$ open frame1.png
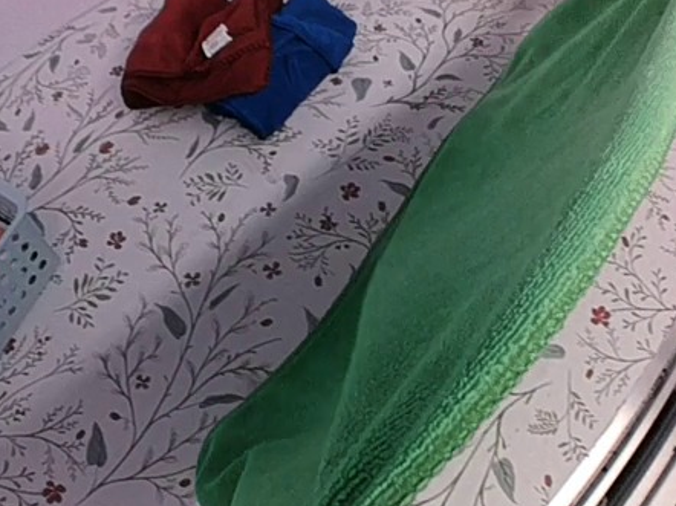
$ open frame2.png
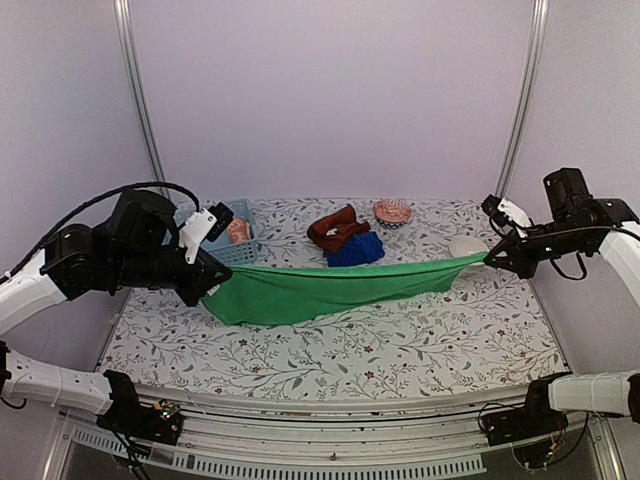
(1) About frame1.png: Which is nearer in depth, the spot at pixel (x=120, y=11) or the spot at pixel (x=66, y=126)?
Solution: the spot at pixel (x=66, y=126)
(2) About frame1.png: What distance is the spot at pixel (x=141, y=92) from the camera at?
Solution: ~426mm
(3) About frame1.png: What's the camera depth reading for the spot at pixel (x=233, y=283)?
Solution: ~388mm
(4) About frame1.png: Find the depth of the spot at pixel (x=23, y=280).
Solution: ~350mm
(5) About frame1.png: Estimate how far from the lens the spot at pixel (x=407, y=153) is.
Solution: ~445mm
